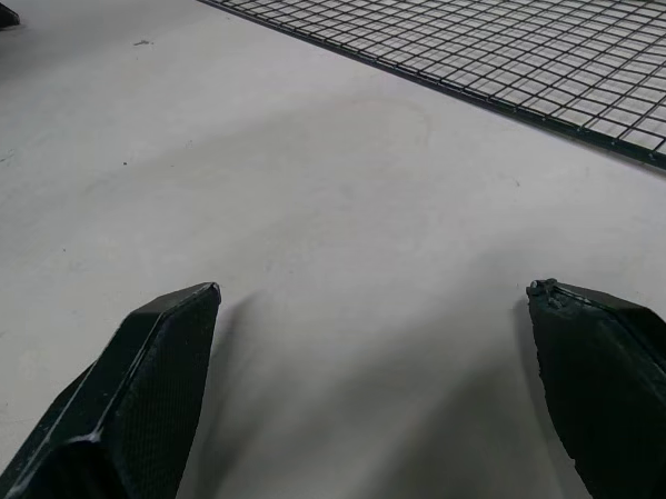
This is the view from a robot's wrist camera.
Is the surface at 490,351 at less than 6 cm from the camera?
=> no
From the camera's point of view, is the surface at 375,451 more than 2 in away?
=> yes
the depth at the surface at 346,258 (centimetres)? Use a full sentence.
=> The surface at 346,258 is at a depth of 12.4 cm.
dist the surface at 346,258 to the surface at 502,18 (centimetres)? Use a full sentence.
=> Measured in 3D, the distance from the surface at 346,258 to the surface at 502,18 is 19.8 cm.
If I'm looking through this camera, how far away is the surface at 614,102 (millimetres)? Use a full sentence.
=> The depth of the surface at 614,102 is 170 mm.
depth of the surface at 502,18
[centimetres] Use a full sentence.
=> Along the camera's viewing axis, the surface at 502,18 is 24.3 cm out.
